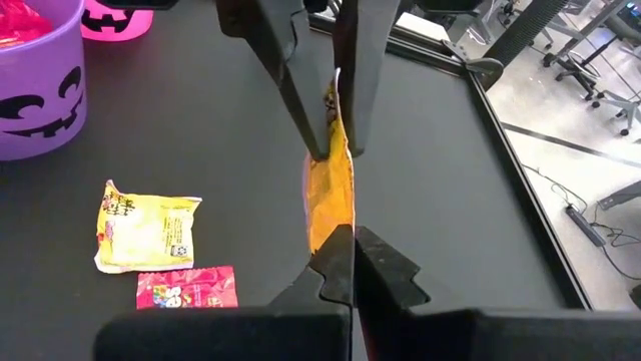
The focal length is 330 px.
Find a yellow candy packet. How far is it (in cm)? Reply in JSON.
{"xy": [145, 244], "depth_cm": 25.6}
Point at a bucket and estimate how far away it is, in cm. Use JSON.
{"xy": [43, 94], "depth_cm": 23.0}
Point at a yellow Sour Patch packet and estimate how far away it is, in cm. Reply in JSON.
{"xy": [328, 181], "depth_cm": 12.5}
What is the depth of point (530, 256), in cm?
44.0
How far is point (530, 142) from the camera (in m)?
2.459
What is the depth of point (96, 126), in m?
0.305
